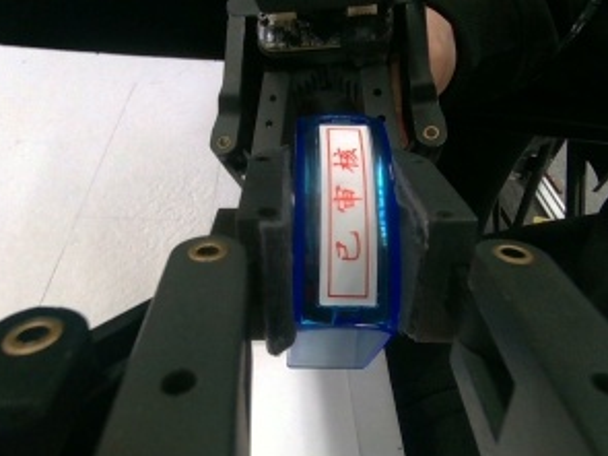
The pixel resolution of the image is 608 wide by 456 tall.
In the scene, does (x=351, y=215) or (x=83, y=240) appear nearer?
(x=351, y=215)

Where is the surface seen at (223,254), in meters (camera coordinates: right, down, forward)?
(-0.014, 0.005, 0.078)

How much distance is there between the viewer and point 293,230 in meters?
0.096

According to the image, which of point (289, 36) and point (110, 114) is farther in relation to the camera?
point (110, 114)

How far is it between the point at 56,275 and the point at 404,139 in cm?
22.8

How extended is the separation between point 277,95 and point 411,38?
51 mm

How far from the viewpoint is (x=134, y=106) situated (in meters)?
0.408

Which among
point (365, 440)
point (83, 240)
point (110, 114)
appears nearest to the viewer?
point (365, 440)

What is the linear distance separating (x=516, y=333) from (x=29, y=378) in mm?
63

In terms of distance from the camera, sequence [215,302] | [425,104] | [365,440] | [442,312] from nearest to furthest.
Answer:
1. [215,302]
2. [442,312]
3. [425,104]
4. [365,440]

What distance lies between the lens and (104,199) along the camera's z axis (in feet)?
1.059

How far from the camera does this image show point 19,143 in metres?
0.356

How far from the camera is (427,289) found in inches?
3.47

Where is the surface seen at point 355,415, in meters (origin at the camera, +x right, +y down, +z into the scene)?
(0.027, 0.098, 0.232)

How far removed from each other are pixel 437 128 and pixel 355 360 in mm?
80

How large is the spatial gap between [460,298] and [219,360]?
0.049m

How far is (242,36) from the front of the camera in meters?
0.167

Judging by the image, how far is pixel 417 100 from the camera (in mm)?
150

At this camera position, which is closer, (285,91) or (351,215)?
(351,215)

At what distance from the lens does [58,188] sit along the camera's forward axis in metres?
0.325

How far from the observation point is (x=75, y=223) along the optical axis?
30.3 centimetres

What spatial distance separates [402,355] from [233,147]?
6.46 inches

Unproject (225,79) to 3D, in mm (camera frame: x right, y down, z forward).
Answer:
(-29, -55, 165)
